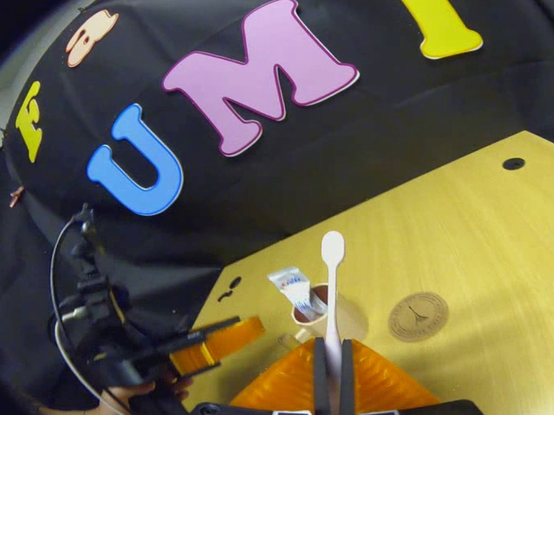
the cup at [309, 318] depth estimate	319 mm
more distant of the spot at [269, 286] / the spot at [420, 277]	the spot at [269, 286]
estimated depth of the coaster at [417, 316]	300 mm
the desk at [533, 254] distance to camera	225 mm
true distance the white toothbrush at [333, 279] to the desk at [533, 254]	326 mm
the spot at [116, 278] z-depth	883 mm
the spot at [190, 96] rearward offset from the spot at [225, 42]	82 mm
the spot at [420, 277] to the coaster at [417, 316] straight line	82 mm
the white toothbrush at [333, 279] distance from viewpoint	154 mm
